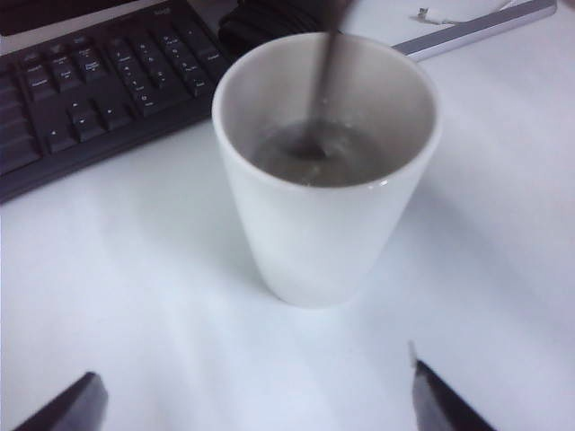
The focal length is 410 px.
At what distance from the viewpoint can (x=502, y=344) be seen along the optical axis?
22.1 cm

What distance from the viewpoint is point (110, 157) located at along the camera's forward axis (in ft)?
0.95

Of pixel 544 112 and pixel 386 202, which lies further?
pixel 544 112

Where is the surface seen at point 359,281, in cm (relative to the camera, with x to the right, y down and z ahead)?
(3.4, 3.5, 21.6)

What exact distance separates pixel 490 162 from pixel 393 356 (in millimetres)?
159

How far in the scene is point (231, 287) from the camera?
238 millimetres

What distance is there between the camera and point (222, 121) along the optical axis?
13.7 centimetres

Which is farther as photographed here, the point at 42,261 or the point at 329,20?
the point at 329,20

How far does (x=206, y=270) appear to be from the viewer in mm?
244

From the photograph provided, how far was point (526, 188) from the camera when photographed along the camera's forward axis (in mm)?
277

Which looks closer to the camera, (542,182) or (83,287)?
(83,287)

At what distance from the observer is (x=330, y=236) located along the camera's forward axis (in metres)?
0.14

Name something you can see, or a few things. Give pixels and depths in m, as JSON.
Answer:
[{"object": "spoon", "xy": [325, 85], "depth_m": 0.174}]

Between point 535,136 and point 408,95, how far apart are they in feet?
0.65

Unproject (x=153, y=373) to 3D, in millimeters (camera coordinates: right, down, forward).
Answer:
(-74, 81, 212)

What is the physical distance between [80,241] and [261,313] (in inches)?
4.85

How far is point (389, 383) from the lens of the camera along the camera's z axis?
210mm

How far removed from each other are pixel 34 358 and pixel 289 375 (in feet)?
0.44
